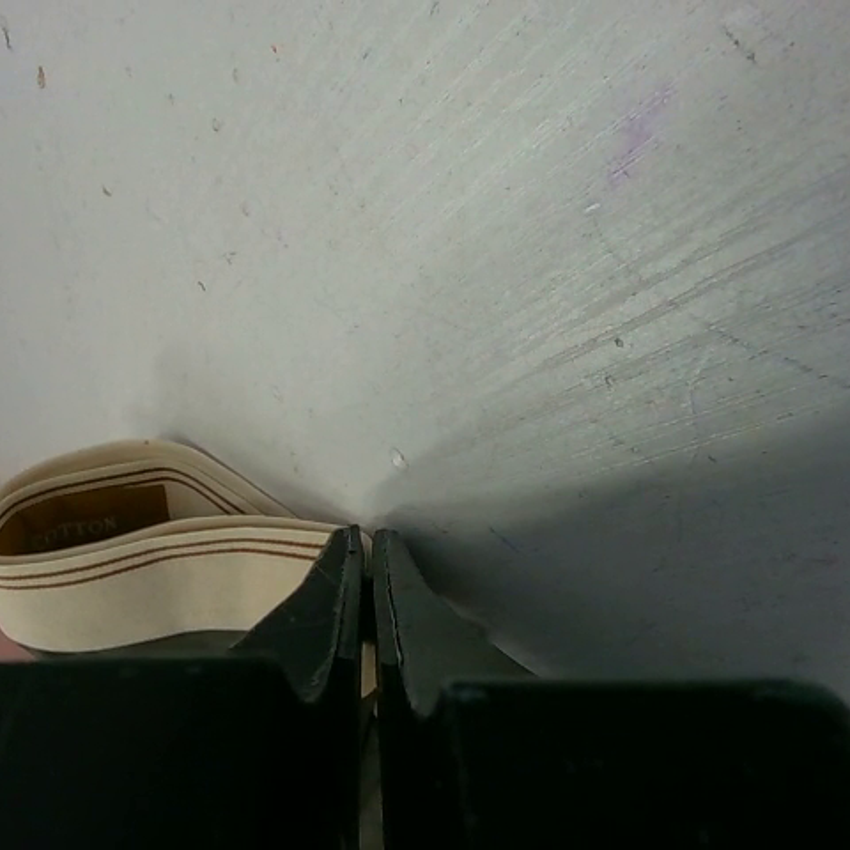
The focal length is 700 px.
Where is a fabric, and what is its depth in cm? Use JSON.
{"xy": [119, 544], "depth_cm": 16.9}
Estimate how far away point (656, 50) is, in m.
0.084
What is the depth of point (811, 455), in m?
0.084
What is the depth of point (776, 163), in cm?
7.8
